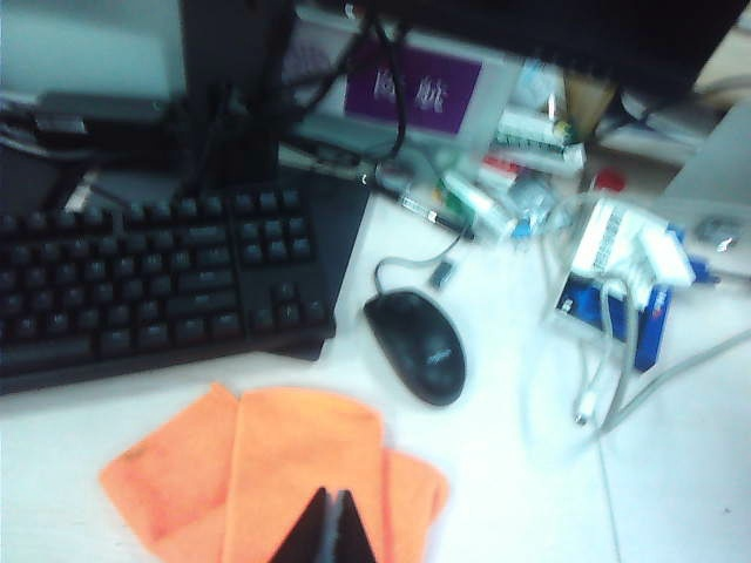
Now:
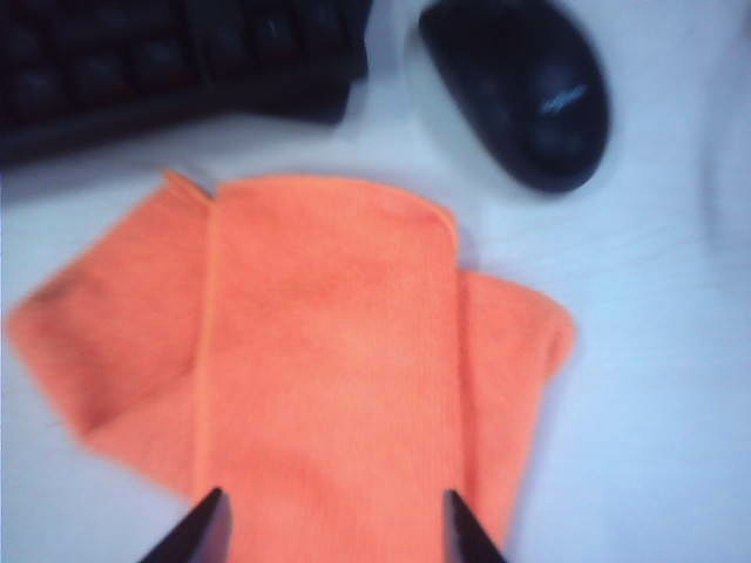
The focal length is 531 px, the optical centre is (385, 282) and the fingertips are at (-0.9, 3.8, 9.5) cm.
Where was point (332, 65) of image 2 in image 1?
[318, 330]
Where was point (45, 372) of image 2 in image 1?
[126, 504]
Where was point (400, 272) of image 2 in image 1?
[350, 447]
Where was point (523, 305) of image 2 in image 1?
[419, 470]
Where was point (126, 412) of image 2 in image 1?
[176, 530]
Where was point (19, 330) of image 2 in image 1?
[111, 478]
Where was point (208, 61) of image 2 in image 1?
[251, 324]
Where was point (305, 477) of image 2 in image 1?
out of view
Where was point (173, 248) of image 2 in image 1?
[212, 429]
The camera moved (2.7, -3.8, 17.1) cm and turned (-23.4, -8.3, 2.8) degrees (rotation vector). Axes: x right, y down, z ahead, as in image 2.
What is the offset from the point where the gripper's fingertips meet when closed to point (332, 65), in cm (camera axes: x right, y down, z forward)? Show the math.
Match in image 1: (318, 330)
Lens distortion: small
Corrected for the turn = (318, 330) rotated by (23.4, 8.3, -2.8) degrees = (392, 109)
Disparity in x = 392 - 332 = 60 px
Pixels from centre = 392 - 385 = 7 px
Depth = (focal length · move right - pixels from centre · move ahead) / disparity = (531 · 2.7 - 7 · 17.1) / 60 = (1433.7 - 119.7) / 60 = 1314 / 60 = 21.9 cm
Right of the camera = (x - centre x) · depth / focal length = (332 - 385) · 21.9 / 531 = -2.2 cm
Down from the camera = (y - centre y) · depth / focal length = (65 - 282) · 21.9 / 531 = -8.9 cm
From the fingertips = (right, down, depth) - fingertips = (-2.2, -8.9, 21.9) - (-0.9, 3.8, 9.5) = (-1.3, -12.7, 12.4) cm
Between the fingers? no
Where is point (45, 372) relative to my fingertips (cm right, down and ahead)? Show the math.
Match in image 1: (126, 504)
Lens distortion: small
Corrected for the turn = (126, 504) rotated by (23.4, 8.3, -2.8) degrees = (237, 279)
Disparity in x = 237 - 45 = 192 px
Pixels from centre = 237 - 385 = -148 px
Depth = (focal length · move right - pixels from centre · move ahead) / disparity = (531 · 2.7 - (-148) · 17.1) / 192 = (1433.7 - (-2530.8)) / 192 = 3964.5 / 192 = 20.6 cm
Right of the camera = (x - centre x) · depth / focal length = (45 - 385) · 20.6 / 531 = -13.2 cm
Down from the camera = (y - centre y) · depth / focal length = (372 - 282) · 20.6 / 531 = 3.5 cm
From the fingertips = (right, down, depth) - fingertips = (-13.2, 3.5, 20.6) - (-0.9, 3.8, 9.5) = (-12.3, -0.3, 11.1) cm
Between the fingers? no
